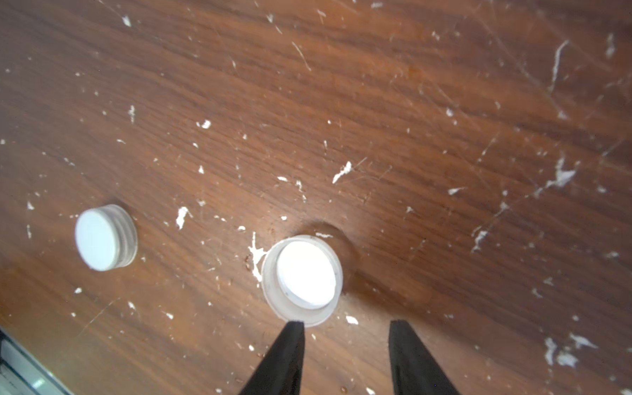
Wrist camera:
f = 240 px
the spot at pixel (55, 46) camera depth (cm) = 18.3
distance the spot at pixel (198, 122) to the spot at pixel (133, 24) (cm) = 7.2
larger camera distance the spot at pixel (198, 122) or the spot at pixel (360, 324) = spot at pixel (198, 122)
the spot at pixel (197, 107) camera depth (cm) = 14.5
